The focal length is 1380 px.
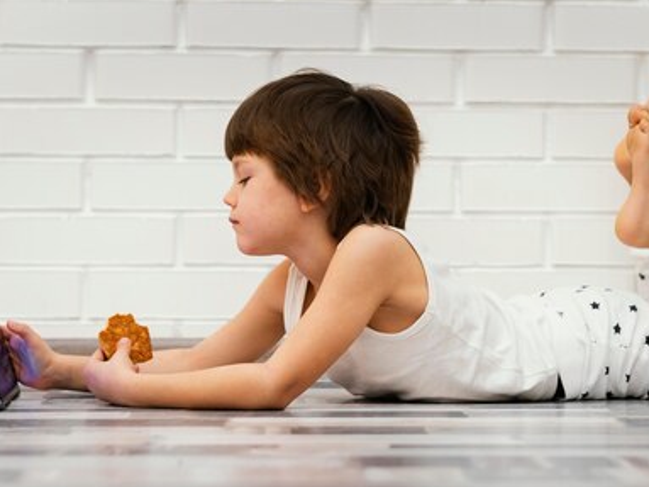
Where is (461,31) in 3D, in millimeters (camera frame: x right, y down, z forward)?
(258, -398, 2599)

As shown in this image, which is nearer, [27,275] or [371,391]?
[371,391]

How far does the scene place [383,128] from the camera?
82.7 inches

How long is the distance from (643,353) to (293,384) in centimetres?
63

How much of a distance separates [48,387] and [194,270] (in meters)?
0.50

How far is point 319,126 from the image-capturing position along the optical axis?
6.70 ft

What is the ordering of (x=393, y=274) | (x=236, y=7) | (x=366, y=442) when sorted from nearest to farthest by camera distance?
(x=366, y=442), (x=393, y=274), (x=236, y=7)

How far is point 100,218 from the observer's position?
8.54 ft

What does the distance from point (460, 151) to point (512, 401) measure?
1.98 ft

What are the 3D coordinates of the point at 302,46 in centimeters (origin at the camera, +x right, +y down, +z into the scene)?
(-4, -37, 260)

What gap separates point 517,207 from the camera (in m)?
2.60

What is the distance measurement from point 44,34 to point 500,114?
87cm

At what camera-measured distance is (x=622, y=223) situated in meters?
2.19

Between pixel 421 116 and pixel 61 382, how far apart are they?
86 cm

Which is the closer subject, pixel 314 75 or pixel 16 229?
pixel 314 75

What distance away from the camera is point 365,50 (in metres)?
2.60

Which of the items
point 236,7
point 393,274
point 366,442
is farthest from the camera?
point 236,7

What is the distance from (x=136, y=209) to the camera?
260 cm

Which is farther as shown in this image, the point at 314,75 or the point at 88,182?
the point at 88,182

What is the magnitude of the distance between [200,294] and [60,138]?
0.39 meters

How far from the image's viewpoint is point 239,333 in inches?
89.2

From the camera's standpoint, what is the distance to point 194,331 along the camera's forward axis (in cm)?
261

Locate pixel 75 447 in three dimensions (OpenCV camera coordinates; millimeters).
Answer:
(-285, 232, 1585)
